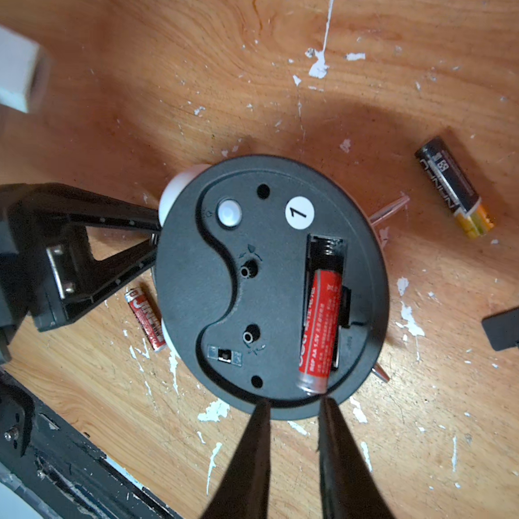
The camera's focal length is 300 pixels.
To set a block down between the black-and-gold battery near (453,188) and the spring in the image, which side of the black-and-gold battery near (453,188) should it go on, right or left?
Options: left | right
left
If a pointer landed on the red AA battery near (320,323) when it was meant for the black-and-gold battery near (453,188), which direction would correct it, right or left?
Options: right | left
right
